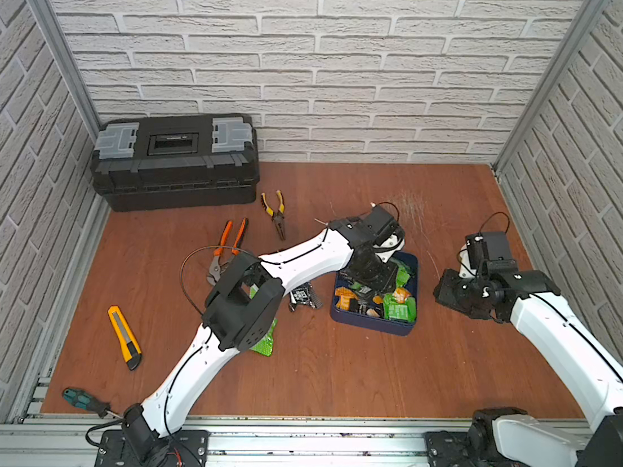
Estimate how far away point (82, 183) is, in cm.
110.8
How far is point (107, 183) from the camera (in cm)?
100.2
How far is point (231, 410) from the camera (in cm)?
80.6
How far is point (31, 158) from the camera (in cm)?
87.7
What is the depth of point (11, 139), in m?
0.810
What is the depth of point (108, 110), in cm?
111.9
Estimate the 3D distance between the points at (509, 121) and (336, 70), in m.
0.524
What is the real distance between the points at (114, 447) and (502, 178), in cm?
124.2
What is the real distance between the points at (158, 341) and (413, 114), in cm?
87.4
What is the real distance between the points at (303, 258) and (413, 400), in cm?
42.7
